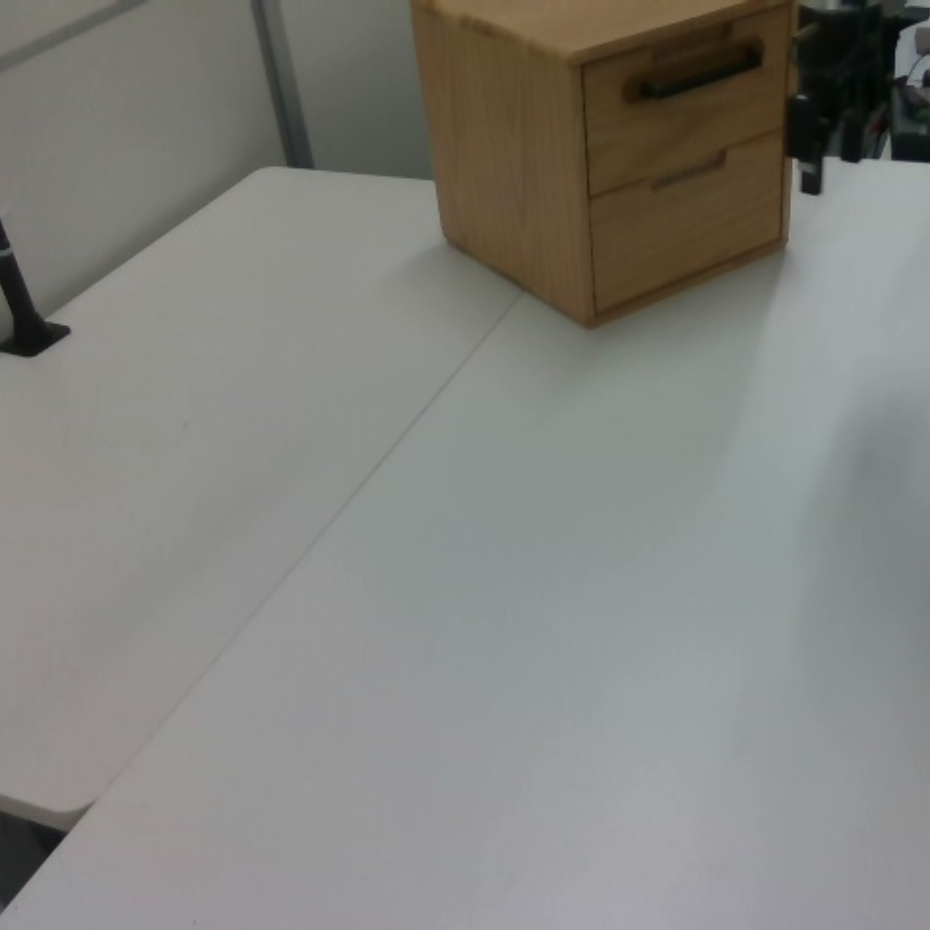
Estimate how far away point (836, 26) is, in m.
1.048
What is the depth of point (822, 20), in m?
1.068
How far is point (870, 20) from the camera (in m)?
1.051
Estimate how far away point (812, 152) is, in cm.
110.2
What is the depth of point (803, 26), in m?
1.071
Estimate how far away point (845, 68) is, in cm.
107.1
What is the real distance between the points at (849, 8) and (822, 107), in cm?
9.0
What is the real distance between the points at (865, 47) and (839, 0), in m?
0.055
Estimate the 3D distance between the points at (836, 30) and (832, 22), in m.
0.008
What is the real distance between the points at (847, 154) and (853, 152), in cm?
0.7
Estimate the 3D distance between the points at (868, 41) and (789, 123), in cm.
9.7
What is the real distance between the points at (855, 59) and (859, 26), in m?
0.029
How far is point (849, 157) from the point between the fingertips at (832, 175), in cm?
3.8
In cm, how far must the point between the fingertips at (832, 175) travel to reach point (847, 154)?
3.8
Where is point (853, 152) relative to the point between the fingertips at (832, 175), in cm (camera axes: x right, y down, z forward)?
2.4, -2.7, 1.4
